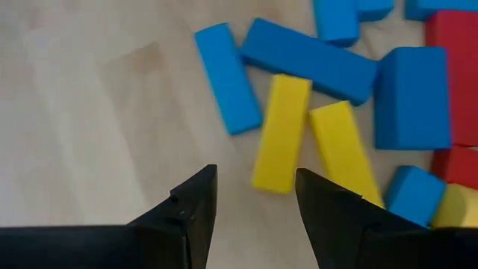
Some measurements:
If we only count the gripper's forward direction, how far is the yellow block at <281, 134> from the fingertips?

4.8 cm or so.

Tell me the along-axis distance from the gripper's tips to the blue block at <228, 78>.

Looks like 6.6 cm.

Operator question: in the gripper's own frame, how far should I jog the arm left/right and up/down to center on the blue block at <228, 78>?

It's 1.9 cm left and 3.7 cm up in the gripper's frame.

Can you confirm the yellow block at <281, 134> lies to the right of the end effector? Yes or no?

Yes

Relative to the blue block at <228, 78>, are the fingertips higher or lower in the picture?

In the picture, the fingertips appear lower than the blue block at <228, 78>.

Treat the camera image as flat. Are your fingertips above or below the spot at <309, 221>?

The fingertips appear above the spot at <309, 221> in the camera image.

